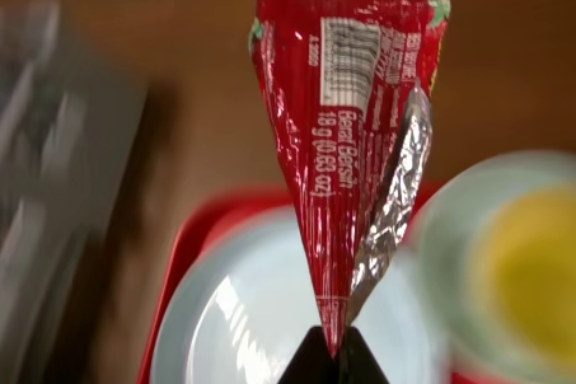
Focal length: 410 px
Is the red snack wrapper within 2.8 centimetres of the gripper's line of approach? Yes or no? Answer: No
Need depth of the white plate at column 239, row 321 from the camera. Report lengths in cm. Answer: Roughly 27.6 centimetres
Robot, how far forward along the gripper's axis is the red snack wrapper from your fingertips? Report lengths in cm. Answer: Roughly 3.1 centimetres
Should the hand be moved left or right to match up with the white plate at column 239, row 321? Answer: Left
